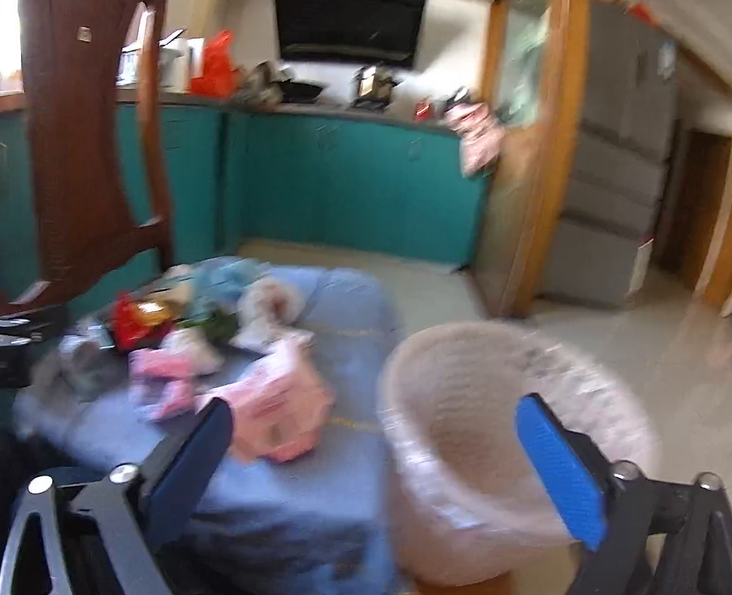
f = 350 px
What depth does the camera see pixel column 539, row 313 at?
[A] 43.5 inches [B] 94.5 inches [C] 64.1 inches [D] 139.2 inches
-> [C] 64.1 inches
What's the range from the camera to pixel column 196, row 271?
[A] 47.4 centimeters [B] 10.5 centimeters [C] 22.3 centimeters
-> [A] 47.4 centimeters
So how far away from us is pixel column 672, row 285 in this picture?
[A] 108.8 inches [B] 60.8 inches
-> [A] 108.8 inches
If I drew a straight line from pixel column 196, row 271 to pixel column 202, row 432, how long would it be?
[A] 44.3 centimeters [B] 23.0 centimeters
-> [A] 44.3 centimeters
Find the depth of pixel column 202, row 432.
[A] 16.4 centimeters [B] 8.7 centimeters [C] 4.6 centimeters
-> [B] 8.7 centimeters
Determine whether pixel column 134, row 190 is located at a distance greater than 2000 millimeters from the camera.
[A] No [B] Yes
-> [A] No
